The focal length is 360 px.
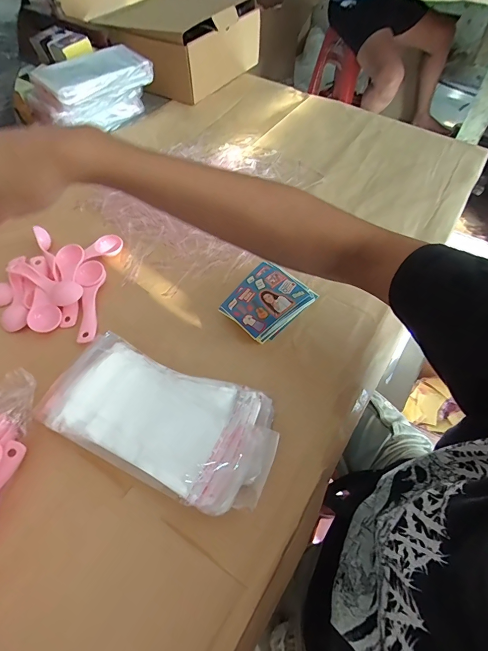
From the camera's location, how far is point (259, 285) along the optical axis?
1.404 feet

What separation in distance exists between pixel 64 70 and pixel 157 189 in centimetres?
55.4

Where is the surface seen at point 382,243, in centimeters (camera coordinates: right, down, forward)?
(11.9, -7.0, 30.5)

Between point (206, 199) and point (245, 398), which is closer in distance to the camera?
point (206, 199)

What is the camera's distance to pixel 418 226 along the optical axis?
53.8cm

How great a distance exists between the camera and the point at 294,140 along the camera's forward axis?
0.631 m

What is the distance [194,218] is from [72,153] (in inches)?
3.83

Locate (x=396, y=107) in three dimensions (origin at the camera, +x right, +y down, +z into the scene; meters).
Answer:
(0.852, -1.218, 1.986)

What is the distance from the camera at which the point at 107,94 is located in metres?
0.650

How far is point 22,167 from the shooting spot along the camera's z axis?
0.787 feet

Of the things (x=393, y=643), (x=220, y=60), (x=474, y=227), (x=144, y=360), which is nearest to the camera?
(x=393, y=643)

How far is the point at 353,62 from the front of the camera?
183.2 cm

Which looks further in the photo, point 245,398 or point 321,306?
point 321,306

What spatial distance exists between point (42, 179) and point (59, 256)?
224 millimetres

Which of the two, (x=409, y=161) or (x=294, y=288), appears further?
(x=409, y=161)

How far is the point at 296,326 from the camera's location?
1.383 ft

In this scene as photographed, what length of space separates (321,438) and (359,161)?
1.600 feet

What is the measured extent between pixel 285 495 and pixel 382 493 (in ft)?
0.456

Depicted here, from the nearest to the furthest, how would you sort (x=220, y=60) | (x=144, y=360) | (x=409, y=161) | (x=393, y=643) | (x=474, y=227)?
1. (x=393, y=643)
2. (x=144, y=360)
3. (x=409, y=161)
4. (x=220, y=60)
5. (x=474, y=227)

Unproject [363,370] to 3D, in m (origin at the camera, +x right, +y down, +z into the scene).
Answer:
(0.133, 0.050, 0.398)

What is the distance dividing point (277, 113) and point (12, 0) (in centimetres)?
52.0

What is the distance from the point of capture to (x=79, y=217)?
53.3cm

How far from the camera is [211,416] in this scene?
13.04 inches
